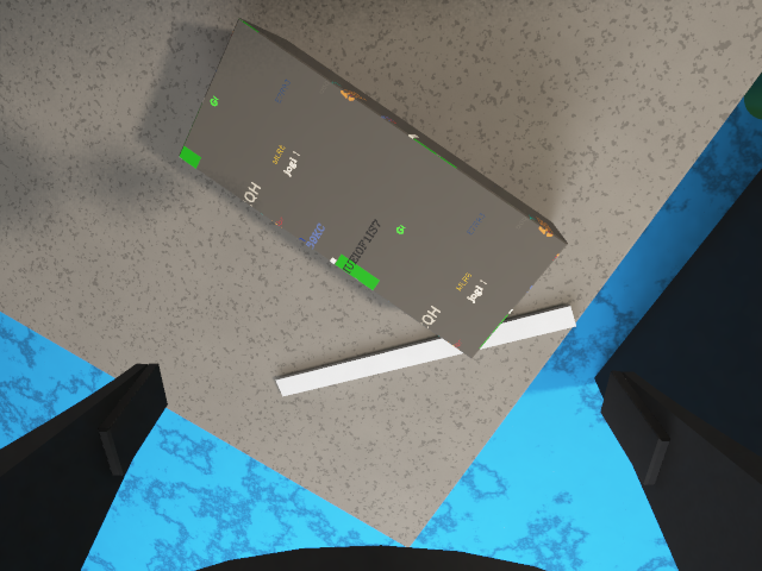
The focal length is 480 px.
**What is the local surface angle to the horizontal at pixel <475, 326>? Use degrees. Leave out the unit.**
0

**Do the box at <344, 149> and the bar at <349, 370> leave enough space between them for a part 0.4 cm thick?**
yes

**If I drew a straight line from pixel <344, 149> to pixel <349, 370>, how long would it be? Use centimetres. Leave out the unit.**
17.8

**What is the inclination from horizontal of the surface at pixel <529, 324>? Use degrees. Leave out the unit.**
1

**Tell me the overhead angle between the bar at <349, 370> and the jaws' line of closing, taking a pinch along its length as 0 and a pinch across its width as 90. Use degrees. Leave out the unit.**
21

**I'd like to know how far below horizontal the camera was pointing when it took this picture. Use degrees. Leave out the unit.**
69

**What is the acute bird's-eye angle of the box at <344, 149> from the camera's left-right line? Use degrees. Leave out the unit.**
33

